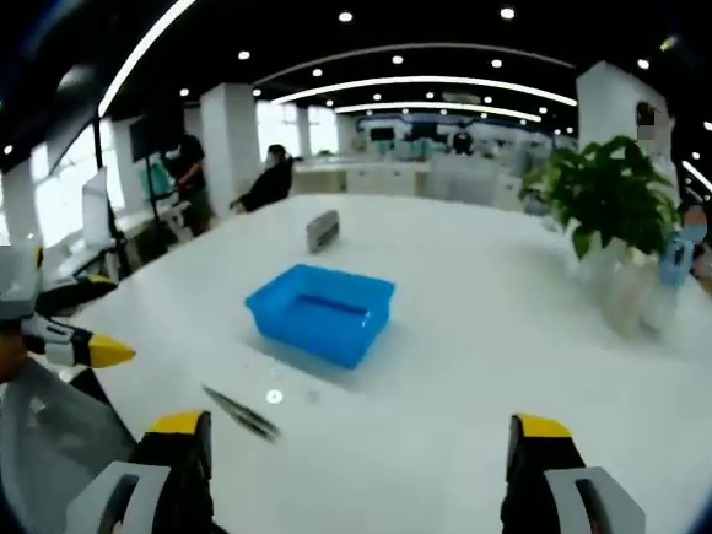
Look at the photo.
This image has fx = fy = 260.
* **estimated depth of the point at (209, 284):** 0.487 metres.
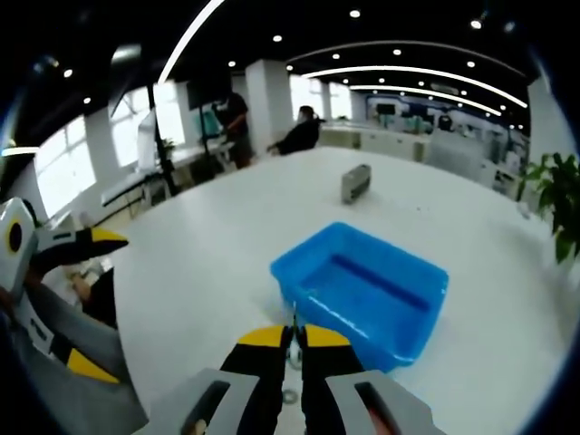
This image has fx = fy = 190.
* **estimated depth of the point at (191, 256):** 0.310 metres.
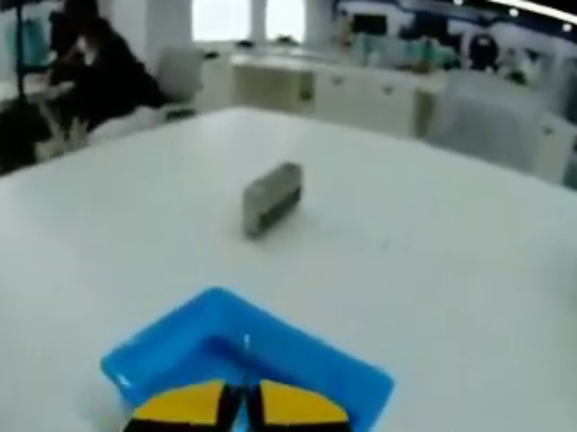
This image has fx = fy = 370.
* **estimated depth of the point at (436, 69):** 4.090 metres.
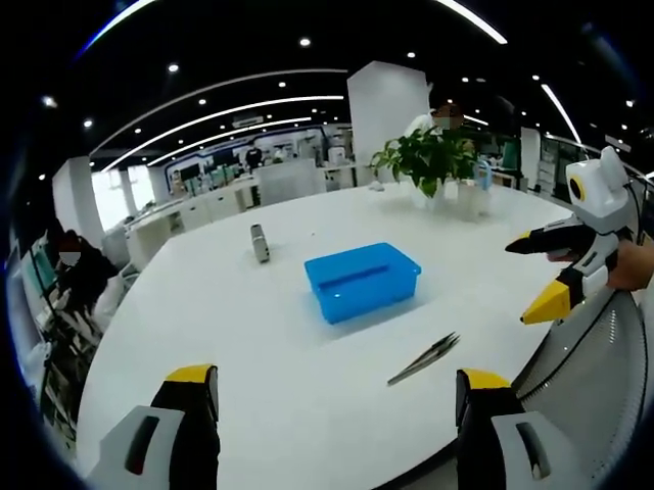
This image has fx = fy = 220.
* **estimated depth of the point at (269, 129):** 3.915 metres.
